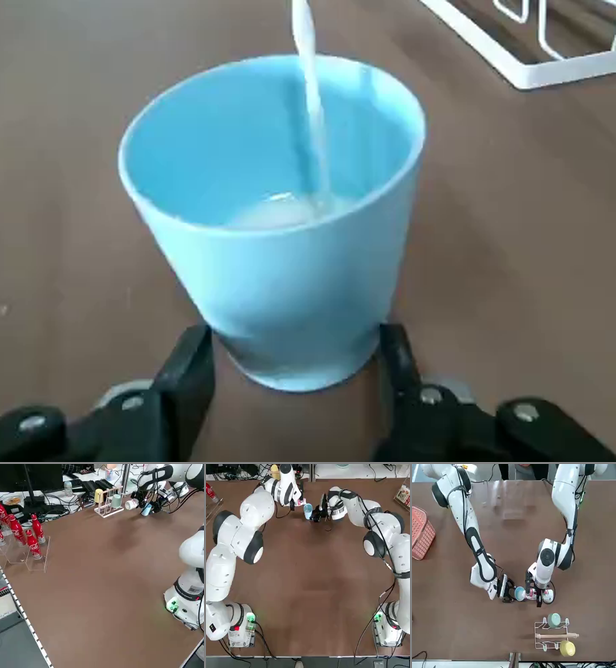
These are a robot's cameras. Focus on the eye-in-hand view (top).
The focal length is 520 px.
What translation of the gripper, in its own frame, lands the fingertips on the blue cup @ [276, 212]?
Seen from the gripper's frame, the fingertips reach the blue cup @ [276, 212] by moving 0.009 m left, 0.035 m up and 0.022 m forward.

